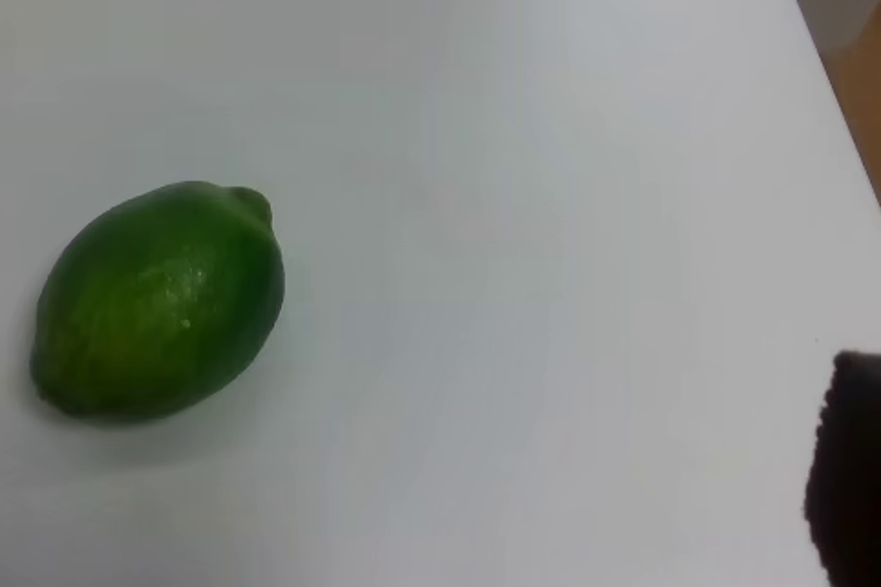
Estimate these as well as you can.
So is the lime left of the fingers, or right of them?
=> Left.
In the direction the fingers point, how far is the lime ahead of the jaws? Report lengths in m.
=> 0.195 m.
